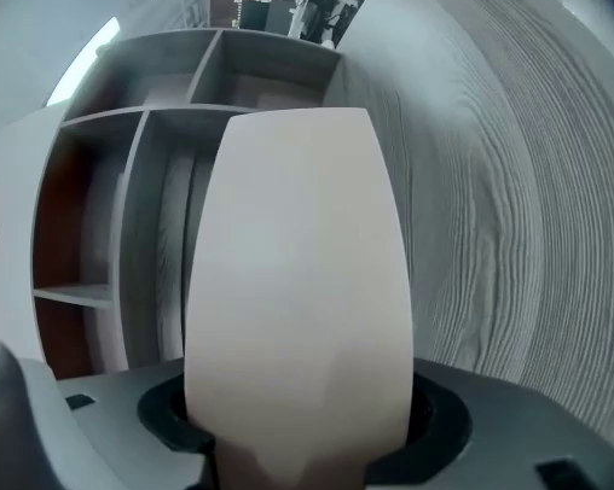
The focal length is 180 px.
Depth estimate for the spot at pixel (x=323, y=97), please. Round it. About 16 in
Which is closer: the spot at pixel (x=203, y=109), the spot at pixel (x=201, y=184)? The spot at pixel (x=203, y=109)
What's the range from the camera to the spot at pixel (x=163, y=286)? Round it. About 11 in
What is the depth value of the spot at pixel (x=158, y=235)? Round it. About 11 in
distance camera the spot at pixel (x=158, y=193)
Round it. About 11 in
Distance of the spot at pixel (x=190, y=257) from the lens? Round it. About 13 in
